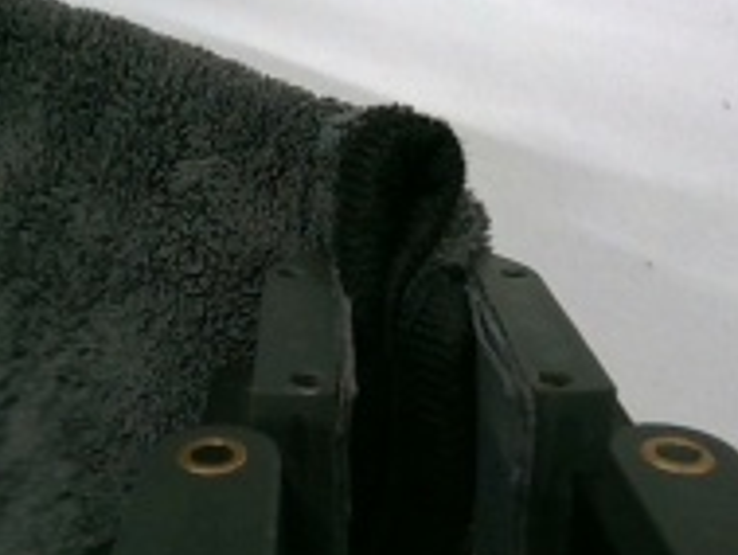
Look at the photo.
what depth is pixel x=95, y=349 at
It's about 13.3 cm away.

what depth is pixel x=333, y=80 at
It's about 18.1 cm away.

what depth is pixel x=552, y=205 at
It's about 15.0 cm away.

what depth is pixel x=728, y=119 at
It's about 14.8 cm away.

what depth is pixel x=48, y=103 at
It's about 15.4 cm away.

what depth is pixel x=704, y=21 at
It's about 16.0 cm away.

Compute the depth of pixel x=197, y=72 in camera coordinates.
It's 13.2 cm away.

